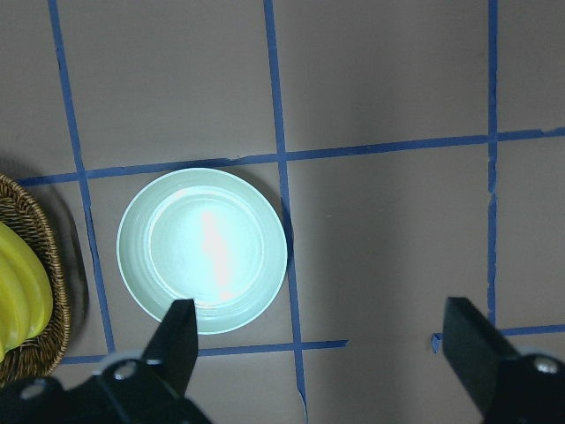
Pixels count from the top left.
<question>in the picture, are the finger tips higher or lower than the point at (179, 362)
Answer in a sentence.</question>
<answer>The finger tips are higher in the picture.</answer>
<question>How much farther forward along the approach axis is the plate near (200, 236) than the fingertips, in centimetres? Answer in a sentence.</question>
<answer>The forward distance from the fingertips along the gripper's pointing direction to the plate near (200, 236) is 31.8 centimetres.</answer>
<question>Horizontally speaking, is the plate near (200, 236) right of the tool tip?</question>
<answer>nope</answer>
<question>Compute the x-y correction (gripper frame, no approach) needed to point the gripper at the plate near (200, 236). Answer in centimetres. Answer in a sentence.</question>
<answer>The alignment correction needed for the plate near (200, 236) in the tool frame is 12.3 centimetres left and 5.9 centimetres down.</answer>
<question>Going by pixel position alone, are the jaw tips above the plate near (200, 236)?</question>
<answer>Nope.</answer>
